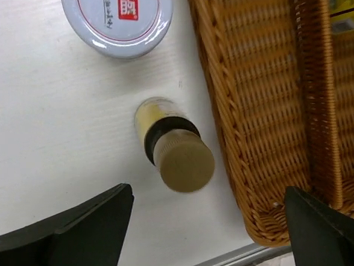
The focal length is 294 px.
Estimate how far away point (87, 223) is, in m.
0.10
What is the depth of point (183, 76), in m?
0.28
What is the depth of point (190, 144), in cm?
14.2
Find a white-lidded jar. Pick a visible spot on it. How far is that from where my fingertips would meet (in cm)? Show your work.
Where the fingertips would meet: at (206, 191), depth ≈ 14.9 cm
White-lidded jar: at (117, 11), depth ≈ 16.6 cm
Ahead = object depth - fingertip depth = 16.6 - 14.9 = 1.7 cm
Right of the fingertips ≈ -5.2 cm
Down from the fingertips ≈ -10.1 cm
Distance = sqrt(ahead^2 + right^2 + down^2) = sqrt(1.7^2 + (-5.2)^2 + (-10.1)^2) = 11.5 cm
